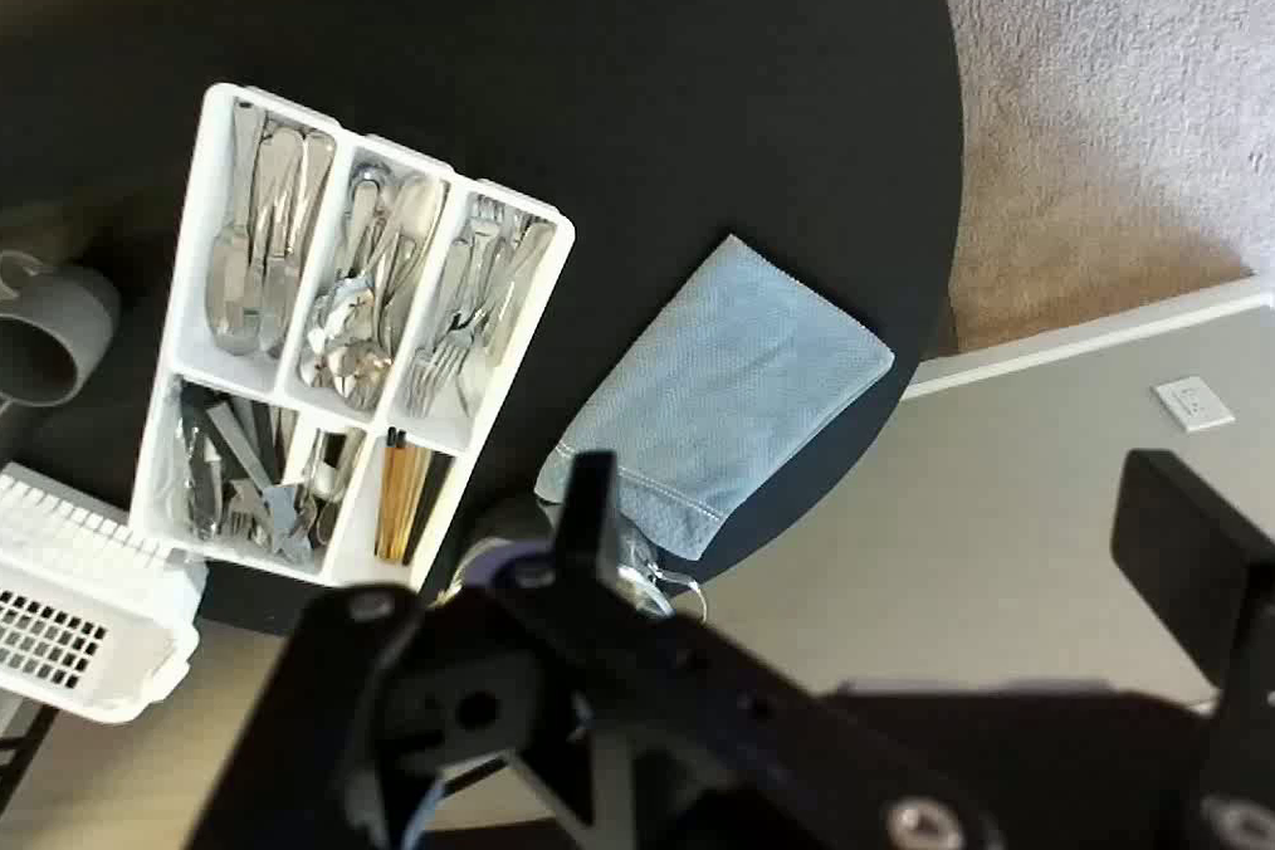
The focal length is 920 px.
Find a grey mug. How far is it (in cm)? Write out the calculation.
Pixel: (35, 336)
Edges: (15, 401), (52, 268)
Size in the image = √((52 - 15)² + (401 - 268)²) = 138 px
Real size ≈ 11.2 cm
Distance from the camera = focal length × real size / size in the image = 920 × 11.2 / 138 = 74.7 cm
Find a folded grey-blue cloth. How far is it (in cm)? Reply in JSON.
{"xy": [723, 385], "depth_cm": 90.2}
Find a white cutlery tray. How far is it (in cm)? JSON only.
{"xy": [257, 385], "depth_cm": 84.2}
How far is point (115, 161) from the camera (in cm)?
74.6
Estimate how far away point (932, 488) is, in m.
1.61
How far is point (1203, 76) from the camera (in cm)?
154.3
